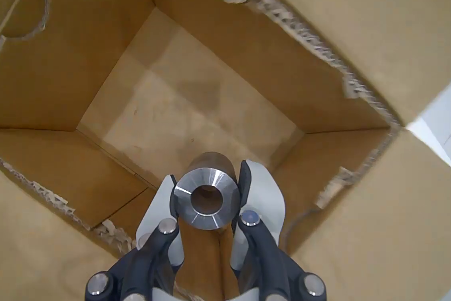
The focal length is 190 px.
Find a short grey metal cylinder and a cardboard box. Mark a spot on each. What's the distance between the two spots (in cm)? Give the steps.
Short grey metal cylinder: at (206, 193), depth ≈ 11.5 cm
Cardboard box: at (103, 73), depth ≈ 27.1 cm
Gap across the image ≈ 21.4 cm
Depth gap = 27.1 − 11.5 = 15.6 cm
Total distance = √(gap across the image² + depth gap²) = √(21.4² + 15.6²) = 26.5 cm
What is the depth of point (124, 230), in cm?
18.6
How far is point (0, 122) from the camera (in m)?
0.180
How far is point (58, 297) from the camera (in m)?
0.161
